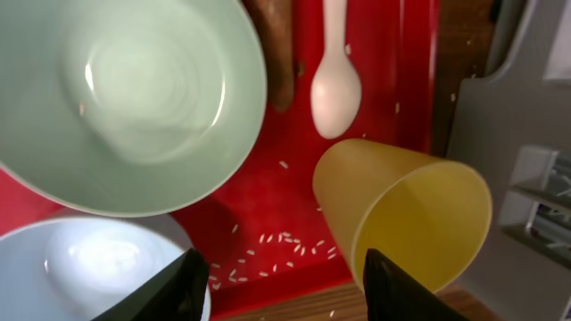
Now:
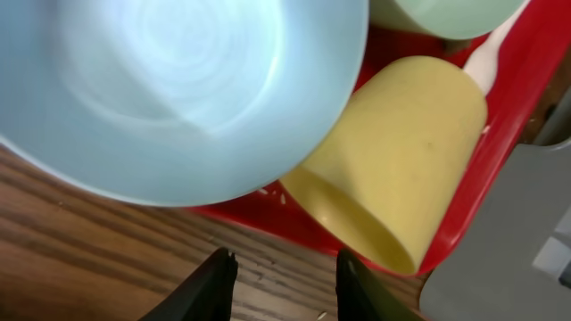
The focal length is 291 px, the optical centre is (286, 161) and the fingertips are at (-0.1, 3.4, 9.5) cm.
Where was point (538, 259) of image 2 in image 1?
[504, 215]
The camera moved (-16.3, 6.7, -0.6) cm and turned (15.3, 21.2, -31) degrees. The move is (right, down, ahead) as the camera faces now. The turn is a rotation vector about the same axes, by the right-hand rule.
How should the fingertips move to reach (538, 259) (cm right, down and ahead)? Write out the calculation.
Same point in image 1: (504, 215)
Lens distortion: small
Without the rotation = (504, 215) rotated by (-15.3, -21.2, 31) degrees = (315, 360)
Disparity in x = 315 - 538 = -223 px
Pixels from centre = 315 - 286 = 29 px
Depth = (focal length * move right - pixels from centre * move ahead) / disparity = (291 * (-16.3) - 29 * (-0.6)) / (-223) = (-4743.3 - (-17.4)) / (-223) = -4725.9 / (-223) = 21.2 cm
Right of the camera ≈ 18.7 cm
Down from the camera ≈ 7.3 cm
Offset = (right, down, depth) - fingertips = (18.7, 7.3, 21.2) - (-0.1, 3.4, 9.5) = (18.8, 3.9, 11.7) cm
Would closing now pinch that exact spot? no
